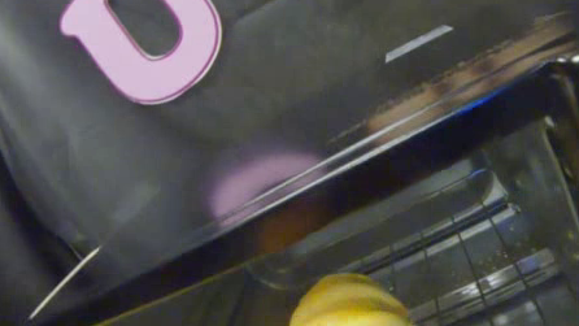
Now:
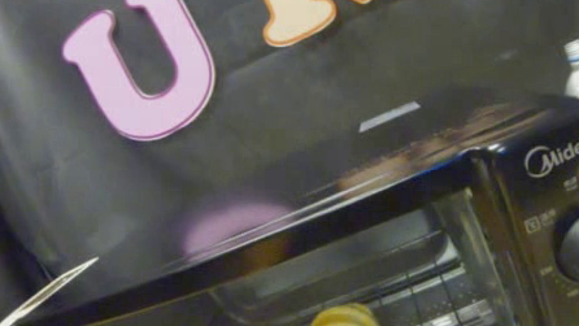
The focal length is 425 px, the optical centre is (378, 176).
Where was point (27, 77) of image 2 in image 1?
[29, 58]
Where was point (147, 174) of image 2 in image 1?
[163, 138]
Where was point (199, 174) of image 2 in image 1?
[217, 131]
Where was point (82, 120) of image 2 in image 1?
[90, 92]
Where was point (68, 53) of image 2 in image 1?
[66, 27]
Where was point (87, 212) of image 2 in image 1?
[109, 185]
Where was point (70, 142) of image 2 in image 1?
[80, 117]
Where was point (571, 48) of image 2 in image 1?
out of view
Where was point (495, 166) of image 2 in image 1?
out of view
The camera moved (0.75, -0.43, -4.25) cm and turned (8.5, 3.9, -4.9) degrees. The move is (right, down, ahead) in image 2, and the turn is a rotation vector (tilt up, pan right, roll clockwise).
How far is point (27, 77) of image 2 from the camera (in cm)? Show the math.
In image 1: (29, 58)
Lens distortion: too large to triangulate
Estimated depth ≈ 61.6 cm
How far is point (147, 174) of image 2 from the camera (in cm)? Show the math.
In image 1: (163, 138)
Lens distortion: too large to triangulate
Estimated depth ≈ 67.0 cm
